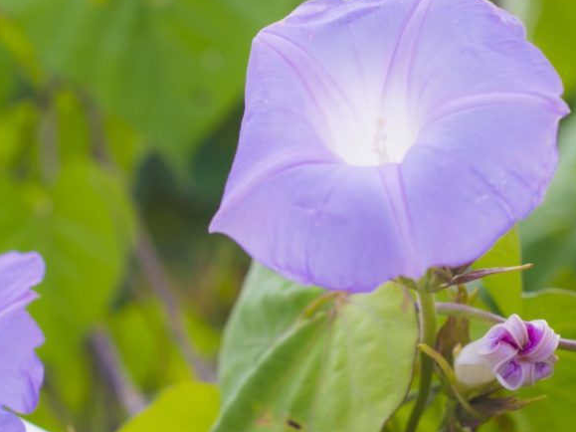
Determine whether the furled bud petal located at (509, 354) is wider than 0.9 inches. -> no
What's the distance to the green leaf located at (297, 403) from the camera position (inches)? -> 13
